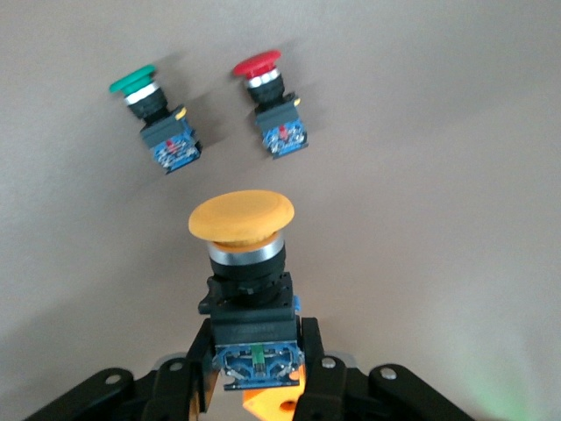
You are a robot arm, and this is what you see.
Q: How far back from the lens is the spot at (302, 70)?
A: 28.0 cm
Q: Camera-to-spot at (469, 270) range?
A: 39.5 cm
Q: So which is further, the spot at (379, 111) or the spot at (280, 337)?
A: the spot at (379, 111)
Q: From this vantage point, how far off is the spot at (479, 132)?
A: 31.9 cm
